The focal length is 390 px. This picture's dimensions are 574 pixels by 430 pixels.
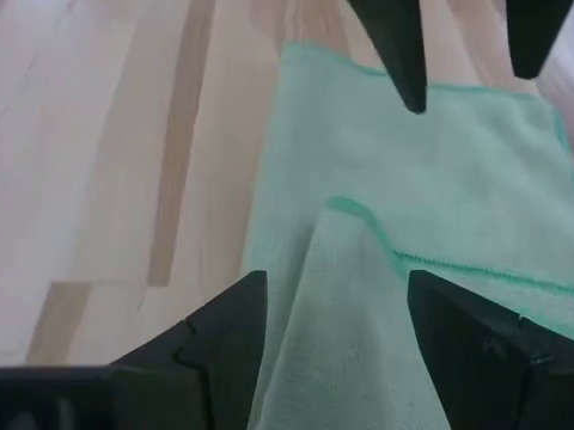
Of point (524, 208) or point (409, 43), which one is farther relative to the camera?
point (524, 208)

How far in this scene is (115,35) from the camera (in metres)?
0.232

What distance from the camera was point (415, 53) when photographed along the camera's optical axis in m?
0.142

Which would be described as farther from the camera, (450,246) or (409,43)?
(450,246)

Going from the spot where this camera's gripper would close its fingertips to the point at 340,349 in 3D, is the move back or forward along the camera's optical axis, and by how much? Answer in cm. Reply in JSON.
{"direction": "forward", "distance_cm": 3.7}

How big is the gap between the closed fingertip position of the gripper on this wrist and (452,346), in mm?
36

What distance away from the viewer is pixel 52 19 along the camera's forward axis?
0.764 feet

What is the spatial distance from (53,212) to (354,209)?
0.131 m

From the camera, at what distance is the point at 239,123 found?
0.206m

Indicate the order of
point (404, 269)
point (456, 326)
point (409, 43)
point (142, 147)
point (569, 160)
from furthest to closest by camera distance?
point (569, 160)
point (142, 147)
point (404, 269)
point (409, 43)
point (456, 326)

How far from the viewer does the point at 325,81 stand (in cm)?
23.3

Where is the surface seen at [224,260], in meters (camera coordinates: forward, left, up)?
(0.164, 0.026, -0.019)

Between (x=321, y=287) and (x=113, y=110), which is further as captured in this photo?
(x=113, y=110)

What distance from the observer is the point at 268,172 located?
0.628 feet

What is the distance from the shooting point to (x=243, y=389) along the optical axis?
0.079m

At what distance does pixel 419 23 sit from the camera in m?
0.135

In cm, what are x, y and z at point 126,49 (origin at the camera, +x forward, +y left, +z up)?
(22.7, 9.2, 9.5)

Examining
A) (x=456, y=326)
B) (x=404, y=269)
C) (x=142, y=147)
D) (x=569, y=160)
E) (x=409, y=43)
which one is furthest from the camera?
(x=569, y=160)

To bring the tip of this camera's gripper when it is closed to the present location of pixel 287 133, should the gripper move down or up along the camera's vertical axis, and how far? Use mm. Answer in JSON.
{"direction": "up", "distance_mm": 63}

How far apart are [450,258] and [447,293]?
0.097 m

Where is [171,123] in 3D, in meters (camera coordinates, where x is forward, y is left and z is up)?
(0.201, 0.059, 0.047)

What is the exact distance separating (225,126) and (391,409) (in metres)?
0.151

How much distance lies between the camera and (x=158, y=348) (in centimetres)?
6.4

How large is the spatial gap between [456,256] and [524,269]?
3.4cm

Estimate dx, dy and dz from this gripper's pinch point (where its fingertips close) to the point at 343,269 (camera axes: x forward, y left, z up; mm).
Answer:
(53, -9, -4)

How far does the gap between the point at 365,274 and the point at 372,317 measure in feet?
0.061

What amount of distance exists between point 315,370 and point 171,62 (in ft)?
0.604
